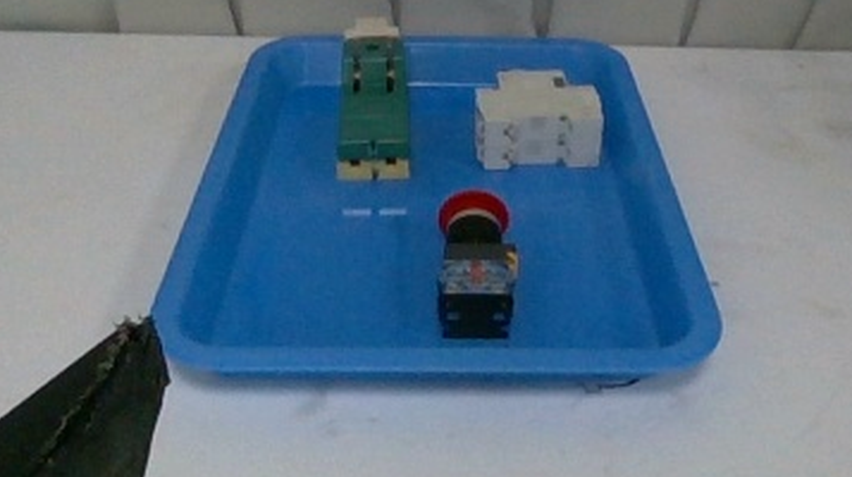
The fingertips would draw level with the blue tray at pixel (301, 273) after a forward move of 13 in.
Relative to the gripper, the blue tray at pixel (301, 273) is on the left.
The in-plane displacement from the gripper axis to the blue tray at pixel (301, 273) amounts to 3 in left and 10 in down.
